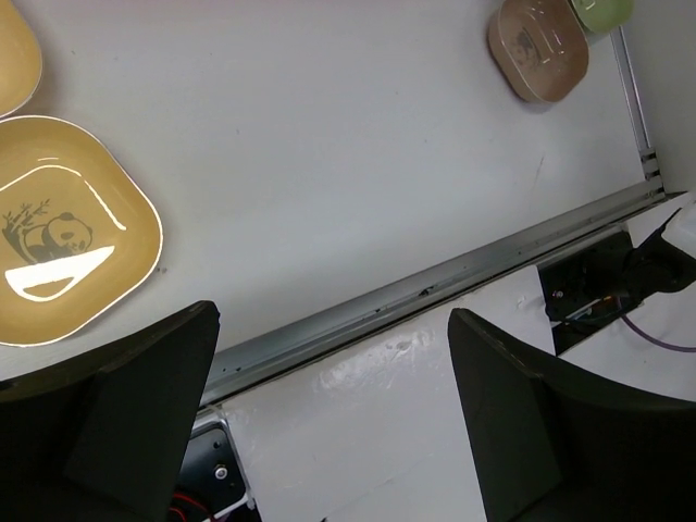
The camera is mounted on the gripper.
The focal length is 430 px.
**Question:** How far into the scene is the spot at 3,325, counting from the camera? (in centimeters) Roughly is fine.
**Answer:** That's 30 cm.

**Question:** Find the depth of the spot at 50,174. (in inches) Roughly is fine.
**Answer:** I'd estimate 13 in.

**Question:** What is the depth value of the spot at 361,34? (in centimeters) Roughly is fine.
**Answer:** Looks like 45 cm.

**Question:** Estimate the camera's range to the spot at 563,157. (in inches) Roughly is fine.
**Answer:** I'd say 23 in.

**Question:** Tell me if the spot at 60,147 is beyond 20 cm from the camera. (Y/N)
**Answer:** Y.

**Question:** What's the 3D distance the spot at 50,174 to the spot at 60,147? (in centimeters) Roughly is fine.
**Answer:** It comes to 2 cm.

